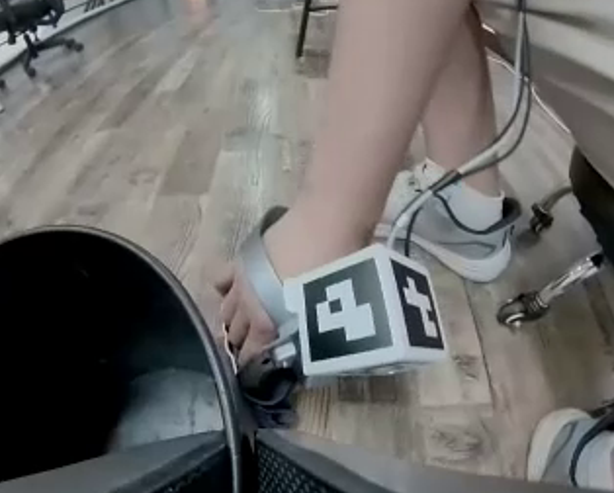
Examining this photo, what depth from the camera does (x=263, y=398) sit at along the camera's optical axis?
0.25 m

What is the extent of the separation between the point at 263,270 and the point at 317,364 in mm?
79

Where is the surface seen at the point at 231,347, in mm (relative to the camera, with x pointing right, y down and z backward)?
(-64, 87, -240)

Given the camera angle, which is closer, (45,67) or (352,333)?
(352,333)

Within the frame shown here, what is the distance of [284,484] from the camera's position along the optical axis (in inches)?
2.94

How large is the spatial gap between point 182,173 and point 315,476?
595 millimetres

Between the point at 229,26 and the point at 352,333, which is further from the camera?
the point at 229,26

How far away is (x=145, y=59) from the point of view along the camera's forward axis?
1121 mm

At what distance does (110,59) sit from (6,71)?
1.75 meters

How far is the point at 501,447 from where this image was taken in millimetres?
281

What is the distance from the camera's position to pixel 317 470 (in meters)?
0.07

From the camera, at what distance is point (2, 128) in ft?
2.72

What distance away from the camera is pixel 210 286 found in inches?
15.51

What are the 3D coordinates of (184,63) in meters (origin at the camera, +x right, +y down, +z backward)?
(-0.445, -0.739, -1.024)

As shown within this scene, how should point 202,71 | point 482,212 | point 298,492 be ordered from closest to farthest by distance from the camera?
point 298,492 < point 482,212 < point 202,71

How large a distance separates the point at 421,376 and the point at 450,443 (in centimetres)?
8.4

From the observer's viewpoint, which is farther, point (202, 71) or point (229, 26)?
point (229, 26)

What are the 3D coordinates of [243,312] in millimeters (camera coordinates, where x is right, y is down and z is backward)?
(-48, 50, -219)

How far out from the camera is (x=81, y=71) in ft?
3.78

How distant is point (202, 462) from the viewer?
7.0 centimetres

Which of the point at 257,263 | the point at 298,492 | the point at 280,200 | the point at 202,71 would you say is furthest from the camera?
the point at 202,71

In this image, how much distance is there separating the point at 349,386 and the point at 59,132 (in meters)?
1.07

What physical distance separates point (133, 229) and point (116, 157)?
283mm
